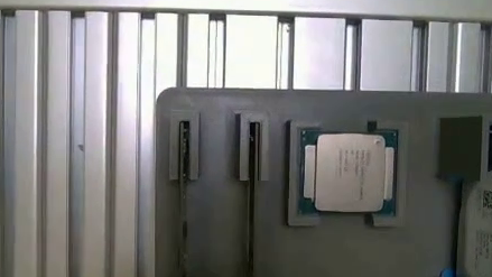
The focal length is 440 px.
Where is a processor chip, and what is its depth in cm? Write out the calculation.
Location: (350, 159)
Edge pixels: (350, 134), (350, 211)
Size in the image = 211 - 134 = 77 px
True size ~ 4.2 cm
Distance from the camera = focal length * true size / size in the image = 440 * 4.2 / 77 = 24.0 cm
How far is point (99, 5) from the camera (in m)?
0.253
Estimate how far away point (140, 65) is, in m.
0.257
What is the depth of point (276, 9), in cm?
25.4
